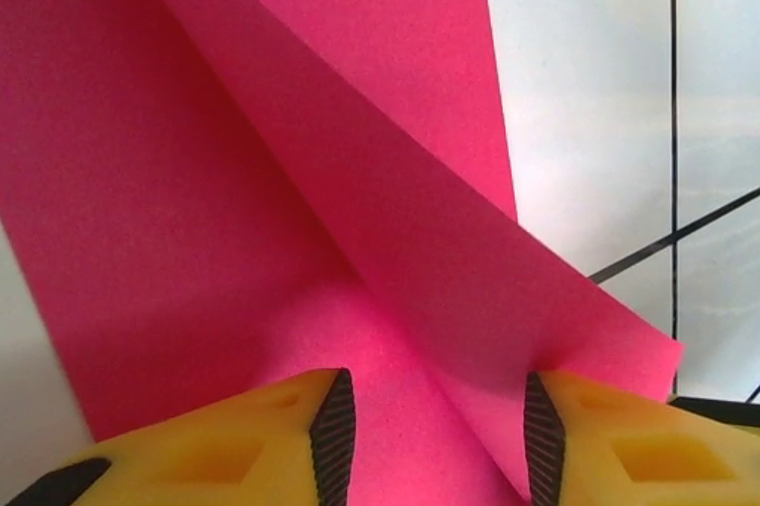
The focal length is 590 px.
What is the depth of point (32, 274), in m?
0.077
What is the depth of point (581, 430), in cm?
7.0
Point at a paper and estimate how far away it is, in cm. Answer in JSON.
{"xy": [243, 159], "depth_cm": 9.5}
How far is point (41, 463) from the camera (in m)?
0.079
